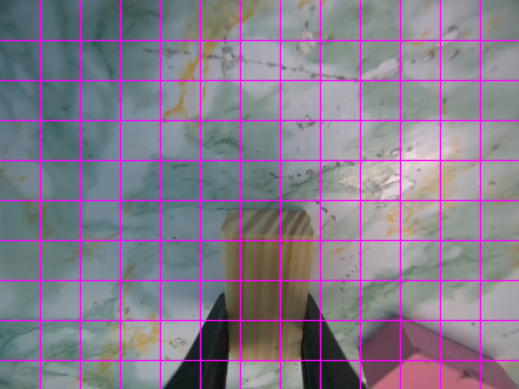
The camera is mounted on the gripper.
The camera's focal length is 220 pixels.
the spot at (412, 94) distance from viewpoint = 61 mm
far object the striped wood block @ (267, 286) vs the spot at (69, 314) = the spot at (69, 314)
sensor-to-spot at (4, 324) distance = 120 mm
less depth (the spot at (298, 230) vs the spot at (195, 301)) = the spot at (298, 230)
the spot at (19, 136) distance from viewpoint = 73 mm
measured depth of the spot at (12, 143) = 75 mm
